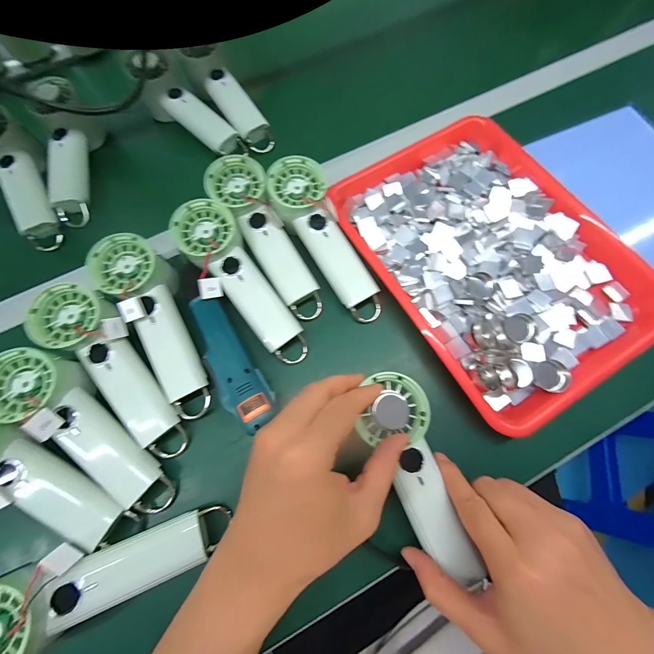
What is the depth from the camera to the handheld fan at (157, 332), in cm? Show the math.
Edge pixels: (100, 240), (208, 410)
Actual size parallel to the image plane ≈ 20.2 cm
Size in the image = sqrt((208 - 100)^2 + (410 - 240)^2) = 201 px
Focal length ≈ 290 px
Depth = focal length * actual size / size in the image = 290 * 20.2 / 201 = 29.1 cm
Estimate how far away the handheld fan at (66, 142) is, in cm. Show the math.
Edge pixels: (49, 76), (85, 225)
Actual size parallel to the image plane ≈ 19.8 cm
Size in the image = sqrt((85 - 49)^2 + (225 - 76)^2) = 153 px
Depth = focal length * actual size / size in the image = 290 * 19.8 / 153 = 37.5 cm
